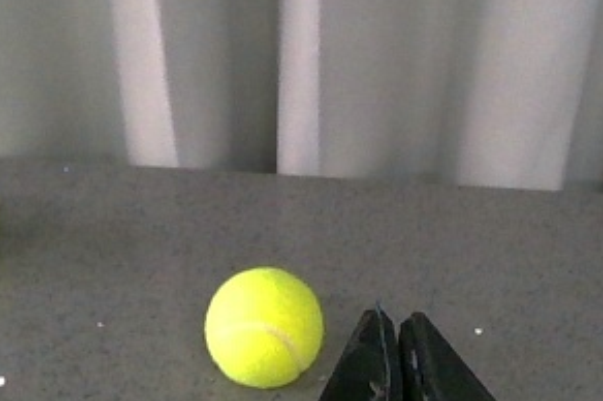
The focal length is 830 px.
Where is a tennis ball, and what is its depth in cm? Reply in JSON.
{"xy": [265, 317], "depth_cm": 44.8}
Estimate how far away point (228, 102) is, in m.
0.670
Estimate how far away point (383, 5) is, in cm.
60.8
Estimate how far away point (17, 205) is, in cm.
62.6
